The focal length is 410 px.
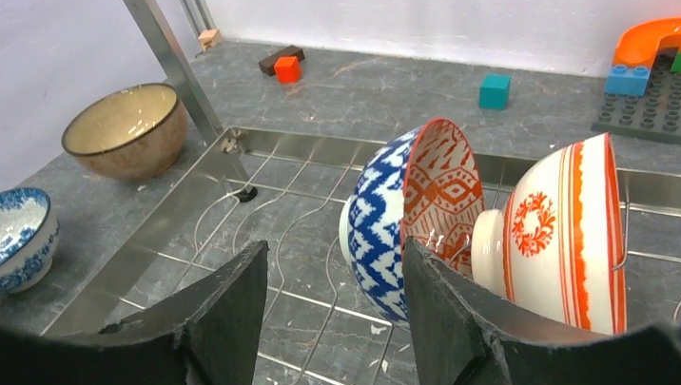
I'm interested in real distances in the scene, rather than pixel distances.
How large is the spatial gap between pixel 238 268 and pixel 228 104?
0.47m

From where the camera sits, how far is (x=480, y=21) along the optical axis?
0.48 m

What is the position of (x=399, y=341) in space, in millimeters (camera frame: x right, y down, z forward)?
(39, 99, 270)

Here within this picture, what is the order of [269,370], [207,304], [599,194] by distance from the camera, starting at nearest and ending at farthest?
[207,304]
[599,194]
[269,370]

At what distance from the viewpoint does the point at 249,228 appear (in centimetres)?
37.3

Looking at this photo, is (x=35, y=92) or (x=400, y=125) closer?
(x=400, y=125)

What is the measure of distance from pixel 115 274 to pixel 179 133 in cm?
20.5

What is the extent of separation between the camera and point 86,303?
0.840 feet

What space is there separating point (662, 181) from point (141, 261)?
0.34 m

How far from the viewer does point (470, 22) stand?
49.0 centimetres

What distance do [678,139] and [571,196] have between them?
27.2 cm

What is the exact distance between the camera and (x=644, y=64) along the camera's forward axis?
0.37 metres

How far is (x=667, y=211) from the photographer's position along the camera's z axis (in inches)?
9.65

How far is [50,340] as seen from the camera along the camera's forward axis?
0.04 m

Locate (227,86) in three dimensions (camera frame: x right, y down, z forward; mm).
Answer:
(-159, -149, 583)

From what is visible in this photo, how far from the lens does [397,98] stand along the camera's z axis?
0.48 m

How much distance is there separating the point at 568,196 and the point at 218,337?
13.7 centimetres

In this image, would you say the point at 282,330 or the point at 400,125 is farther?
the point at 400,125

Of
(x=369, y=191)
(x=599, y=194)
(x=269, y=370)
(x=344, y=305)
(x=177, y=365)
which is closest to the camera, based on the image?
(x=177, y=365)

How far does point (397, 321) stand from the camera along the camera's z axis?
190 millimetres

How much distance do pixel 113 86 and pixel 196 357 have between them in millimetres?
686

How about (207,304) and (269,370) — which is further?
(269,370)

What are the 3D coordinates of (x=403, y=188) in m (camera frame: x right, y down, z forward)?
(0.026, -0.002, 0.172)
